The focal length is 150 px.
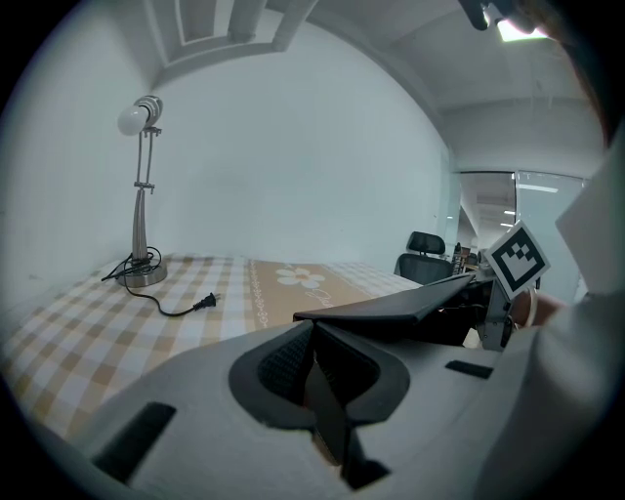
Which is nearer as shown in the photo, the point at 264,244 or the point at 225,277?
the point at 225,277

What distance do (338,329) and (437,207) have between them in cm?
193.9

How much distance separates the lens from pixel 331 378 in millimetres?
81

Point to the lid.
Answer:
[410, 307]

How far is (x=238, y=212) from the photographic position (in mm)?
531

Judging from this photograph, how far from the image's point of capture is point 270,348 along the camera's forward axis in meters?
0.066

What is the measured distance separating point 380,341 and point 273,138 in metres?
0.717

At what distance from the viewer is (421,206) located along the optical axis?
3.753 feet

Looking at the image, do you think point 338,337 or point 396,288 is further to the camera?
point 396,288

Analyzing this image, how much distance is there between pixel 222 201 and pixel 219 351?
576 mm

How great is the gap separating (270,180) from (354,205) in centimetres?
46.2

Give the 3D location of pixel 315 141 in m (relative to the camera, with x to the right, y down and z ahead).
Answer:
(0.017, -0.514, 0.602)

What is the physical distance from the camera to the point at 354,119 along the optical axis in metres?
0.665

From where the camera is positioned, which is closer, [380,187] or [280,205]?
[280,205]

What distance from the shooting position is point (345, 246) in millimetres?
801

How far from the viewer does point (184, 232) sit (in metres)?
0.450

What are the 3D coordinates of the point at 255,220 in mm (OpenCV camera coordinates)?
(-230, -120, 566)

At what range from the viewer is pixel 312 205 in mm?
663
